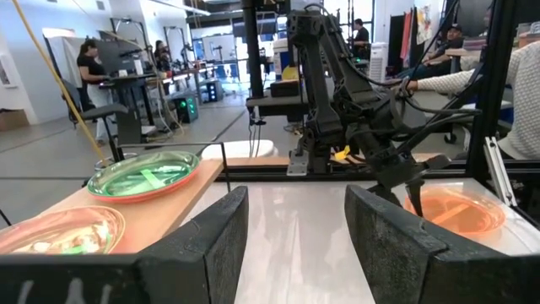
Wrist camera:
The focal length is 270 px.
> Which way is the orange plate seen at (79, 230), left or right of the gripper jaws?
Relative to the end effector, the orange plate seen at (79, 230) falls on the left.
> Quick check: fingertips to the orange plate seen at (79, 230), along the approach axis, how far? (Unit: millimeters)
Looking down the gripper's axis, the fingertips are behind the orange plate seen at (79, 230) by 170 mm.
> From the hand camera, give the orange plate seen at (79, 230)'s vertical offset from the gripper centerline. (Unit: millimeters)
In the gripper's frame, the orange plate seen at (79, 230)'s up/down displacement from the approach line is 137 mm down.
